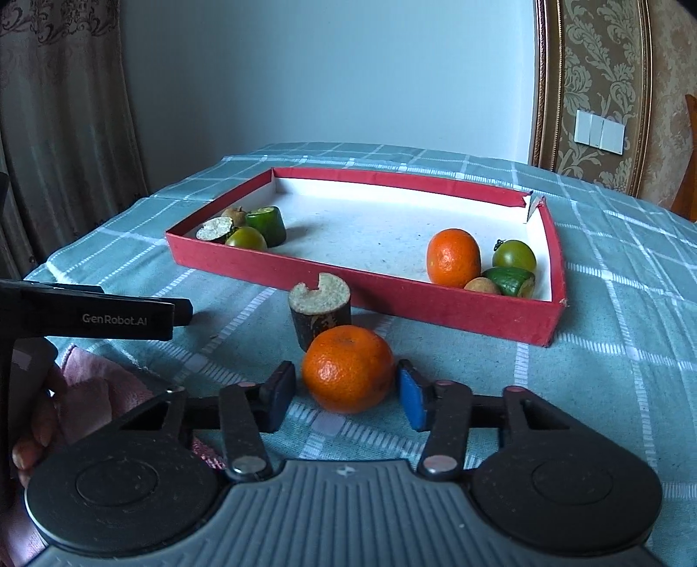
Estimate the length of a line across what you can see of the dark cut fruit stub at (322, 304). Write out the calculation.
True span ≈ 3.6 cm
Edges: (293, 322), (349, 288)
Span in pixels = √((349 − 293)² + (322 − 288)²) = 66 px
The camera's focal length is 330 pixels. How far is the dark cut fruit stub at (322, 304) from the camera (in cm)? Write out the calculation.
Distance from the camera = focal length × true span ÷ span in pixels = 330 × 3.6 ÷ 66 = 18.0 cm
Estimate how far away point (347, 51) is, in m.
0.687
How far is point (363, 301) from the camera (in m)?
0.210
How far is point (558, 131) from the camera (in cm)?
62.8
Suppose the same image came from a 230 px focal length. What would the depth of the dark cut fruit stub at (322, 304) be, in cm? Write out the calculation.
Distance from the camera = focal length × true span ÷ span in pixels = 230 × 3.6 ÷ 66 = 12.5 cm
